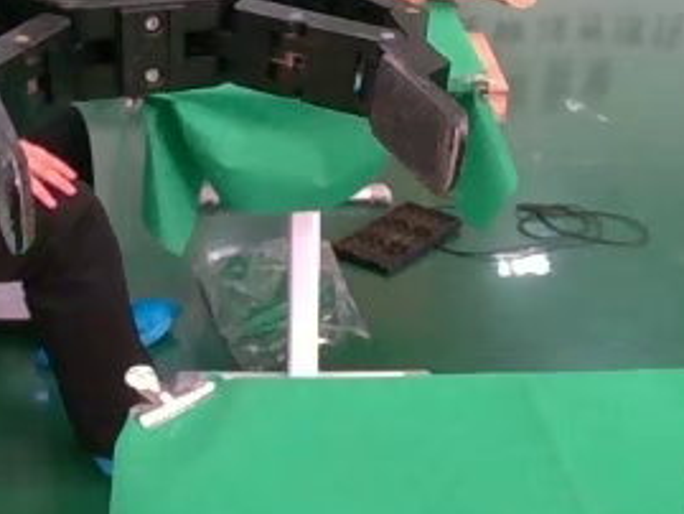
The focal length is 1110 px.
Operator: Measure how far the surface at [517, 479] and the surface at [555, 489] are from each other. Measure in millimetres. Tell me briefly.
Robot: Estimated: 27 mm.
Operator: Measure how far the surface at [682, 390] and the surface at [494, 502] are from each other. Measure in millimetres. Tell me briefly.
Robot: Estimated: 219 mm.
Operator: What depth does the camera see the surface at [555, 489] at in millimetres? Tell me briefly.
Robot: Estimated at 775 mm.
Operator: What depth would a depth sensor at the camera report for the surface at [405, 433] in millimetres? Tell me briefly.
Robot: Around 833 mm.
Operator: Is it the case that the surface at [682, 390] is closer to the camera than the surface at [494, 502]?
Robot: No
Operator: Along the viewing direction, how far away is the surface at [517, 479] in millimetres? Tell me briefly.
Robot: 786 mm from the camera.
